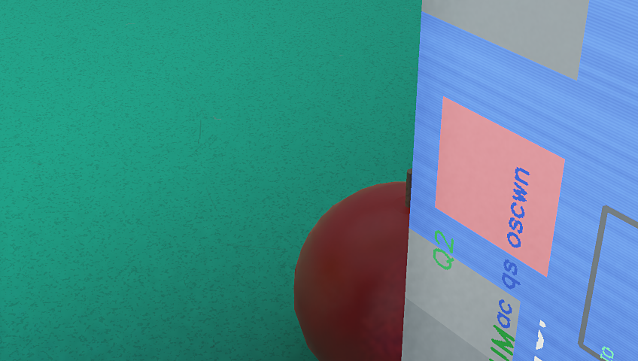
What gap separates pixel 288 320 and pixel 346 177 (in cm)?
8.2

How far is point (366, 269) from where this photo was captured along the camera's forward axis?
24.5cm

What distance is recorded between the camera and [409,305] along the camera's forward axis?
193 mm

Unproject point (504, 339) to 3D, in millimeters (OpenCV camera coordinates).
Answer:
(32, 27, 173)

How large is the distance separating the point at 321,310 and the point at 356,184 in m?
0.119

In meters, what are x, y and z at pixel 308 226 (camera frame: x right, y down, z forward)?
(-0.004, 0.016, 0.344)

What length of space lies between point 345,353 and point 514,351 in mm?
83

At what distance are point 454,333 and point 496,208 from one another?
3.2cm

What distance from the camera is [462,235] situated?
173 mm

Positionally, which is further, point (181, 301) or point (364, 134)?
point (364, 134)

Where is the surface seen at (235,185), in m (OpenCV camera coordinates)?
(-0.030, 0.002, 0.365)

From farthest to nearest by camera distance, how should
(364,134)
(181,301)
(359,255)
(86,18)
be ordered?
(86,18)
(364,134)
(181,301)
(359,255)

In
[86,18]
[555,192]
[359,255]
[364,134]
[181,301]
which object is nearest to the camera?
[555,192]

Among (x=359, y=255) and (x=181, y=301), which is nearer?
(x=359, y=255)

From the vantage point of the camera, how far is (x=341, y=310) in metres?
0.247

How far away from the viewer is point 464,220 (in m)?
0.171

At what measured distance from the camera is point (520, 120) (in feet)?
0.499

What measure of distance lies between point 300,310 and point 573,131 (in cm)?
13.0

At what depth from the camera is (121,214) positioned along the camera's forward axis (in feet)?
1.147

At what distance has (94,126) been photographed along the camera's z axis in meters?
0.401

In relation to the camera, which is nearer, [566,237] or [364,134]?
[566,237]

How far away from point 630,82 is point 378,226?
122 mm

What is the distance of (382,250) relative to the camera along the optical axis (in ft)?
0.806
